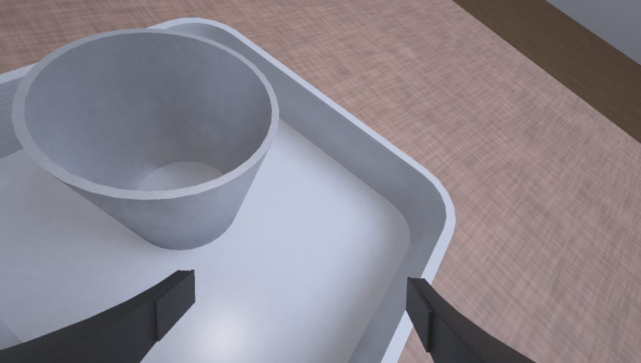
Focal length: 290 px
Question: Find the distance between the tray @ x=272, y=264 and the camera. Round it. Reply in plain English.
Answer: Its depth is about 17 centimetres.

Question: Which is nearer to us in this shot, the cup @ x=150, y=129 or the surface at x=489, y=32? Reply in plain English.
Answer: The cup @ x=150, y=129 sits closer.

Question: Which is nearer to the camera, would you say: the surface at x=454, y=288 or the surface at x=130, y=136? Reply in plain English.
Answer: The surface at x=130, y=136 is closer to the camera.

